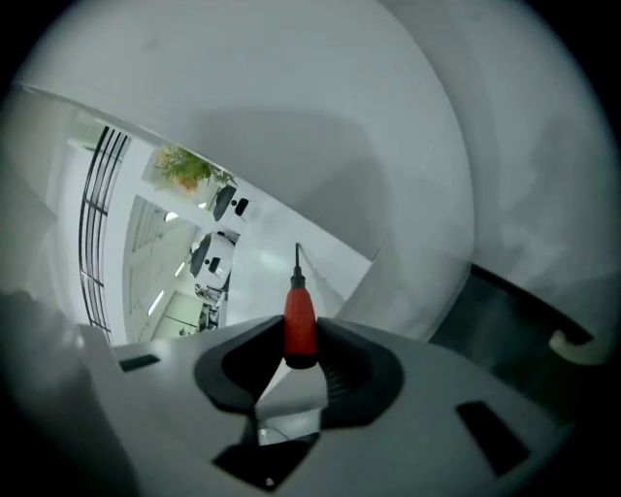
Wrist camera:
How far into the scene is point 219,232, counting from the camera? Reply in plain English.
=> From where the picture was taken, point 219,232 is about 196.1 cm away.
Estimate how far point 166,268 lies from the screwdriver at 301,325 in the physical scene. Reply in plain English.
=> As the crow flies, the screwdriver at 301,325 to point 166,268 is 514.4 cm.
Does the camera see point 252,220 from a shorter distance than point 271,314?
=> no
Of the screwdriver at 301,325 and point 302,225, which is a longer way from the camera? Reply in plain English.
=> Of the two, the screwdriver at 301,325 and point 302,225, the farther is point 302,225.
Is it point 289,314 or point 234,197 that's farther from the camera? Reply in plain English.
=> Measured from the camera, the farther of point 289,314 and point 234,197 is point 234,197.
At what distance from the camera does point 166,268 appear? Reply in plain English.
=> From the lens, point 166,268 is about 337.0 cm away.
